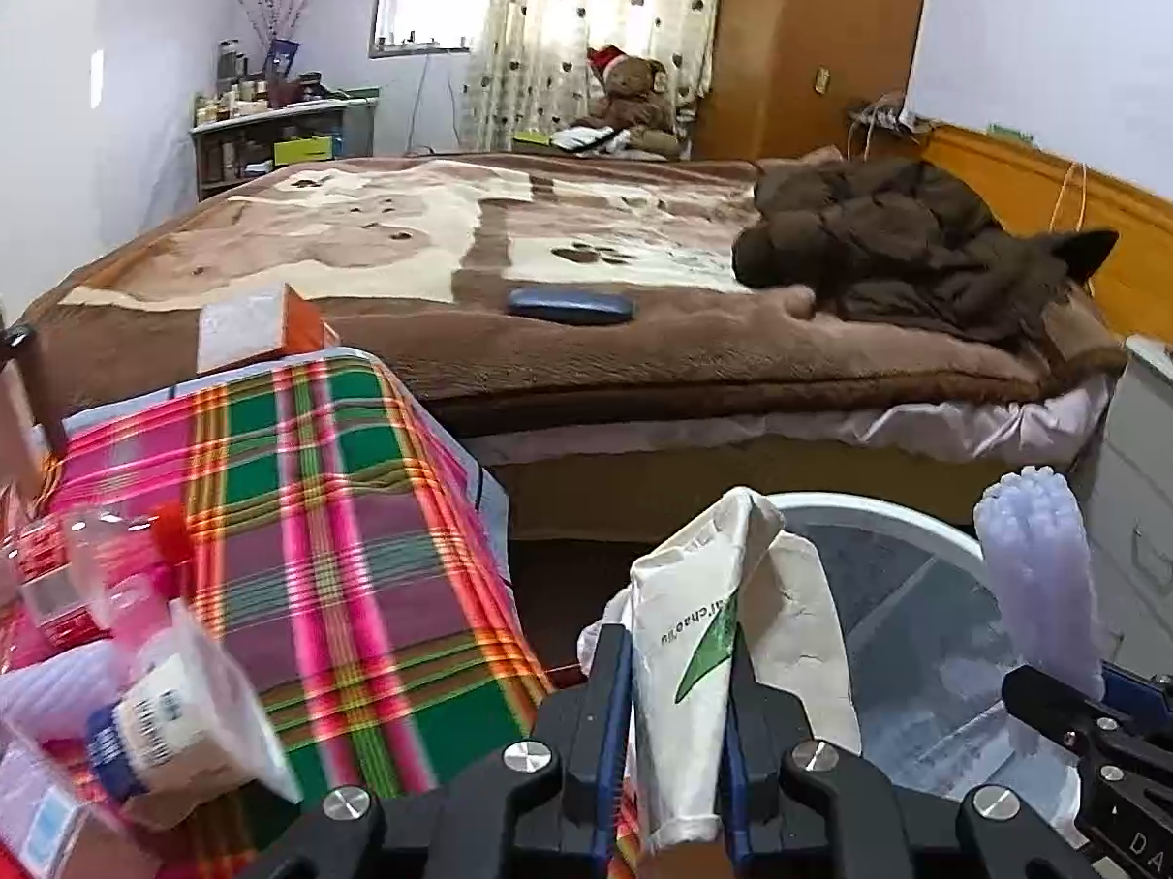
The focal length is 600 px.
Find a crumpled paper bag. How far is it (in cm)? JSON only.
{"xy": [725, 656], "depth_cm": 10.1}
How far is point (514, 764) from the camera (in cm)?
7.7
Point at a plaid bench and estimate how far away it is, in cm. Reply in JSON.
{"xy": [337, 520], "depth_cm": 26.4}
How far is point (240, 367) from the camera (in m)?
0.371
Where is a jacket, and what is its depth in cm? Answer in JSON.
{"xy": [907, 247], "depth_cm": 76.8}
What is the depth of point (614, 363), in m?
0.565
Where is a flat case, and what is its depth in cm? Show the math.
Location: (569, 305)
Edges: (508, 302), (635, 312)
Span in pixels = sqrt((635 - 508)^2 + (312 - 302)^2) = 127 px
True span ≈ 14.7 cm
Distance = focal length * true span / span in pixels = 600 * 14.7 / 127 = 69.4 cm
